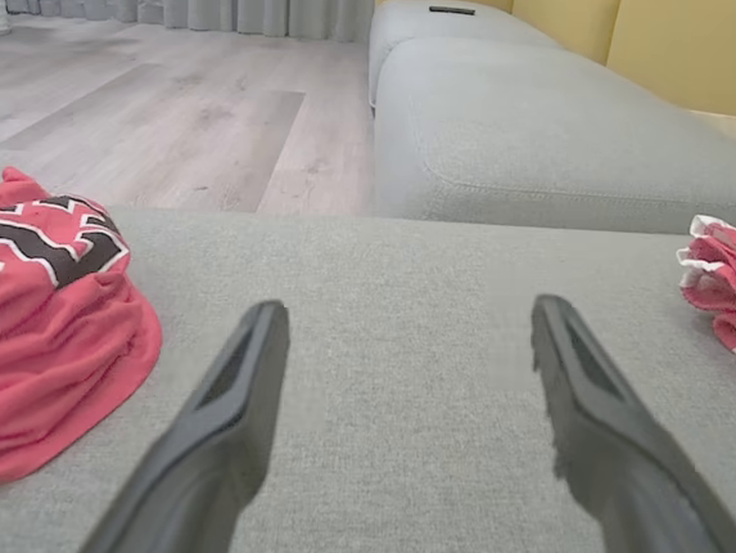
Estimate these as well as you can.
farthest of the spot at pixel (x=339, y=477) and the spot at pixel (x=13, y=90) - The spot at pixel (x=13, y=90)
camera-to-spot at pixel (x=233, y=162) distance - 6 feet
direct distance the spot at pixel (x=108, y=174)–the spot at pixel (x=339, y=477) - 5 feet
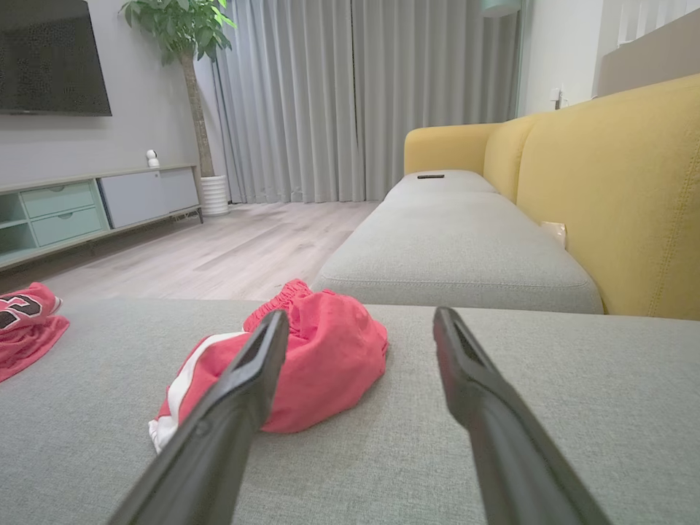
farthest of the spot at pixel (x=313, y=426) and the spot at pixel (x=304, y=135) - The spot at pixel (x=304, y=135)
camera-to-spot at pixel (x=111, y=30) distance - 9 feet
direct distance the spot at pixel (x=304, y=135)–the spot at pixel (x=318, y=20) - 3 feet
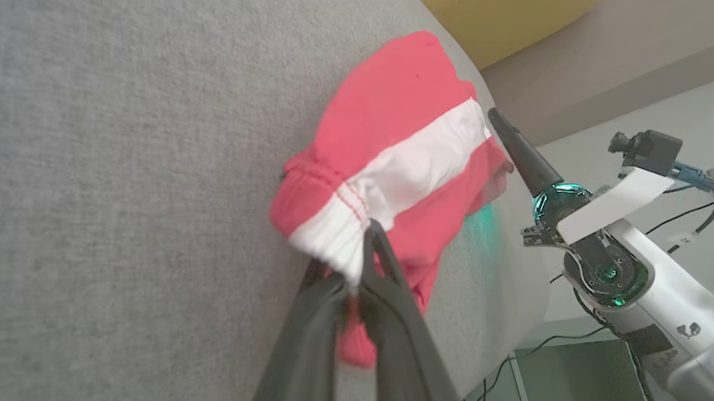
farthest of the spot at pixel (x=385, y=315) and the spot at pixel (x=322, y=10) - The spot at pixel (x=322, y=10)
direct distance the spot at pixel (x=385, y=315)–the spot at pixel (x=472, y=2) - 3 feet
